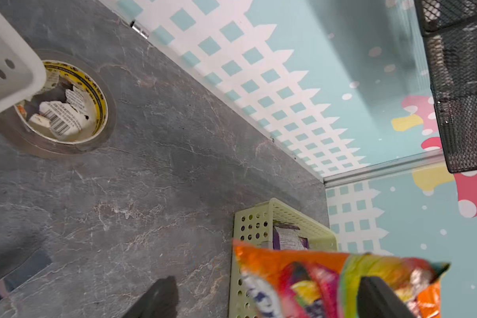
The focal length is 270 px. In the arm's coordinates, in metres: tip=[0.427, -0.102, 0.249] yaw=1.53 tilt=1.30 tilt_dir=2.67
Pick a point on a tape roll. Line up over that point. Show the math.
Tape roll: pixel (65, 107)
Going straight down, the gripper lands at: (9, 317)
Offset right in the image ≈ -0.034 m, after correcting for the viewing angle (in raw pixels, the point is right of the landing spot)
Offset up in the image ≈ 0.164 m
Image right, in the arm's axes = (cos(yaw), sin(yaw)) = (cos(1.53), sin(1.53)) = (0.041, 0.999)
Image up, in the arm's axes = (-sin(yaw), cos(yaw)) = (-0.999, 0.041)
Move = offset right · image right + offset up · image up = -0.034 · (0.041, 0.999) + 0.164 · (-0.999, 0.041) = (-0.165, -0.027) m
New position = tip + move = (0.427, -0.102) + (-0.165, -0.027) = (0.262, -0.129) m
Distance to move = √((-0.165)² + (-0.027)²) = 0.167 m
Lined up already (within 0.02 m)? 0.167 ≥ 0.02, so no
